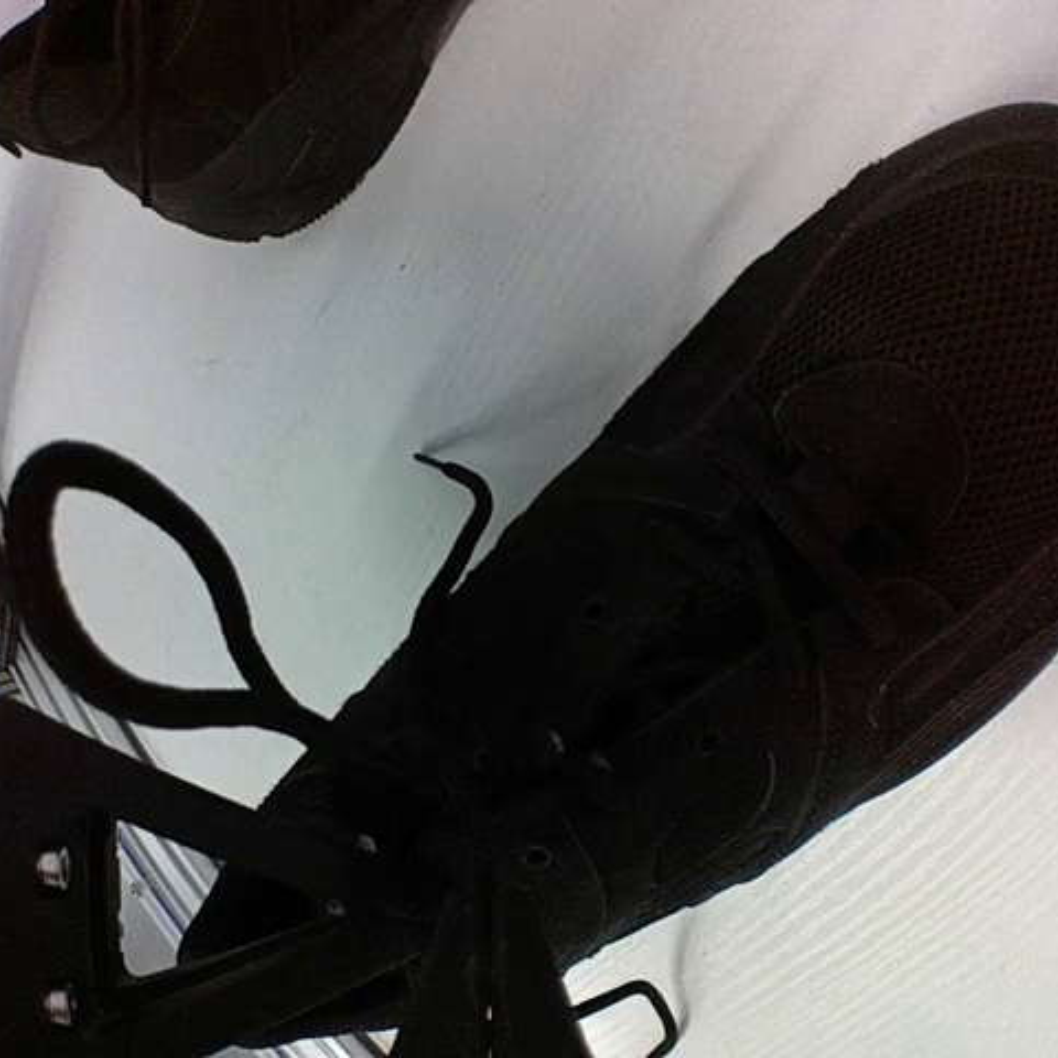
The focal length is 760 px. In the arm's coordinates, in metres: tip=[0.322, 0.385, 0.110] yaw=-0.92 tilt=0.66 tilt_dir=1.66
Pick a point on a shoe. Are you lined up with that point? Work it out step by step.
Shoe: at (241, 115)
Where the gripper would land if lowered straight down: (558, 865)
Offset right in the picture ~ -0.120 m
Offset up in the picture ~ 0.154 m
Picture right, in the arm's axes = (cos(yaw), sin(yaw)) = (cos(-0.92), sin(-0.92)) = (0.606, -0.796)
Picture up, in the arm's axes = (-sin(yaw), cos(yaw)) = (0.796, 0.606)
Move = offset right * picture right + offset up * picture up = -0.120 * (0.606, -0.796) + 0.154 * (0.796, 0.606) = (0.050, 0.189) m
Target = tip + move = (0.322, 0.385) + (0.050, 0.189) = (0.372, 0.574) m
Length of the move = sqrt(0.050**2 + 0.189**2) = 0.196 m
Lined up (within 0.02 m)? 0.196 >= 0.02, so no
